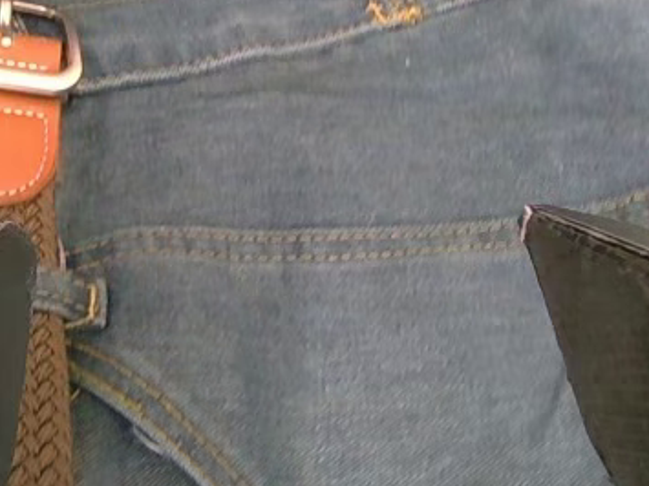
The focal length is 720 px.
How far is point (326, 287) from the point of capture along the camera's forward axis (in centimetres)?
20.5

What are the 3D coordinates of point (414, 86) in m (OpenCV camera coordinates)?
(0.029, -0.052, 0.241)

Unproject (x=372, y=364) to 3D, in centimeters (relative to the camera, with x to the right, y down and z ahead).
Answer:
(1.2, 3.2, 20.0)

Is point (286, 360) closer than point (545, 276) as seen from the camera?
No

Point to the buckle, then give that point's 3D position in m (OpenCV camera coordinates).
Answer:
[4, 44], at (-0.089, -0.055, 0.188)

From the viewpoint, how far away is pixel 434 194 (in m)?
0.23

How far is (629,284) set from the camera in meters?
0.08

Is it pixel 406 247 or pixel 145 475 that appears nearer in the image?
pixel 145 475

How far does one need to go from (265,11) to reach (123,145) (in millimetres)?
69

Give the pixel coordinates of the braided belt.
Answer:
[19, 472]

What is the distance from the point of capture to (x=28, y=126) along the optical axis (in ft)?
0.60

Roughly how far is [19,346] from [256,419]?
0.10 metres

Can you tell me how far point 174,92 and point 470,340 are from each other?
112mm

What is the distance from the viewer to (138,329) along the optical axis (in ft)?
0.59

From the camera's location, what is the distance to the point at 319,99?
229 millimetres

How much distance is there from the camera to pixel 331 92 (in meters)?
0.23

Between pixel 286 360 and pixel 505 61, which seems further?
pixel 505 61

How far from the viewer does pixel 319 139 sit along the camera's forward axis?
0.733 ft

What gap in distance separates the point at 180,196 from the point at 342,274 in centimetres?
5.1
